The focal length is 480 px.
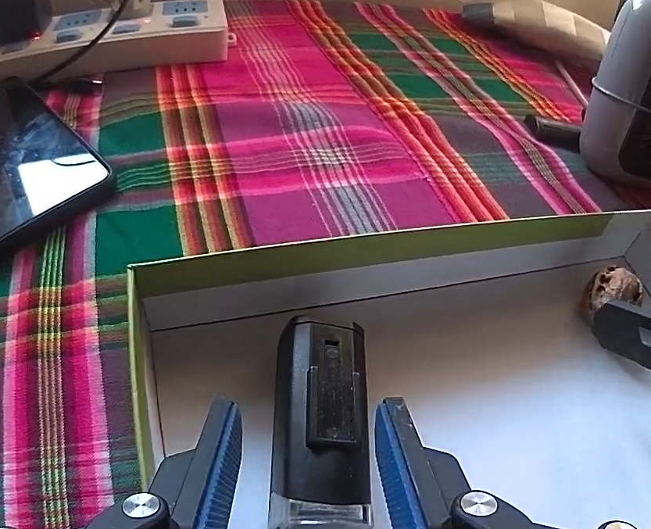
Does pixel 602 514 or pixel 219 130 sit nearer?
pixel 602 514

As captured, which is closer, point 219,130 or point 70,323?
point 70,323

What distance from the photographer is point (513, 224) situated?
0.176 metres

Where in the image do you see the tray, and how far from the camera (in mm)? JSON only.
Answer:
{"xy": [386, 260], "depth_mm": 168}

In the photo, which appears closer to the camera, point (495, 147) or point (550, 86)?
point (495, 147)

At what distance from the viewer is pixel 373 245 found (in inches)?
6.31

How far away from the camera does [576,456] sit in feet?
0.488

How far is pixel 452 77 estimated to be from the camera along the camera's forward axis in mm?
341

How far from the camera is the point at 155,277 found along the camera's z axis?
0.462ft

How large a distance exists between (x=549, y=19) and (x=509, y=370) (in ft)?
1.265

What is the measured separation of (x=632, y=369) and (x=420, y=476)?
15.0 cm

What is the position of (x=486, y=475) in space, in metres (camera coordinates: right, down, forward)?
(0.054, 0.068, 0.141)

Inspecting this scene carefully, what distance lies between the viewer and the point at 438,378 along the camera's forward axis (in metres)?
0.164

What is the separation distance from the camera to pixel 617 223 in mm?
201

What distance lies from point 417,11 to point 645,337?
0.420 m

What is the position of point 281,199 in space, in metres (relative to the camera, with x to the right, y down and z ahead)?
(-0.019, -0.029, 0.215)

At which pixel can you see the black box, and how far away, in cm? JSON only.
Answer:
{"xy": [321, 424], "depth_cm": 12.4}

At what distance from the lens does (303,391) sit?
0.132 meters

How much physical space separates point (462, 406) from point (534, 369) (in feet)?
0.123
